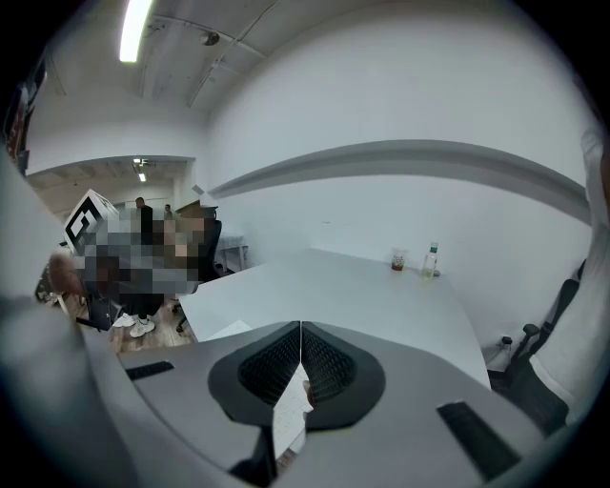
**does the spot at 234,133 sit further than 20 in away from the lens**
Yes

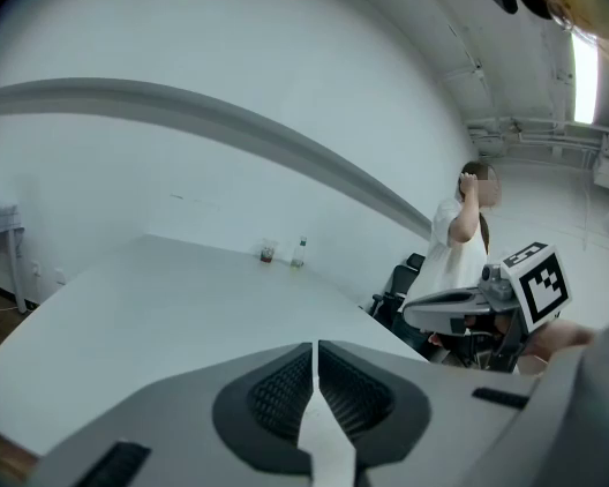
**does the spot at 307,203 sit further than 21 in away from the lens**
Yes

